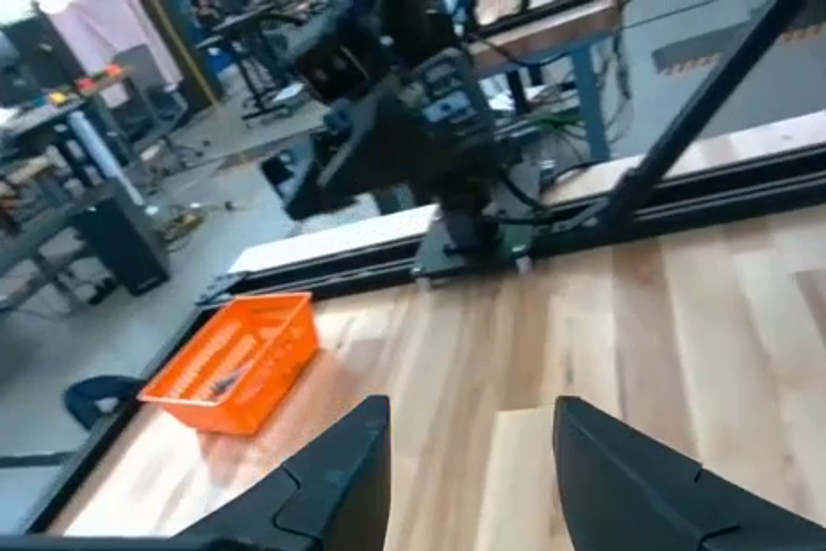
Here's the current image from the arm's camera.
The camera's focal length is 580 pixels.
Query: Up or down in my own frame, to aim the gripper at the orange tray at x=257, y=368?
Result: down
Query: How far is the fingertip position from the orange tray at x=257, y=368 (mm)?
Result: 441
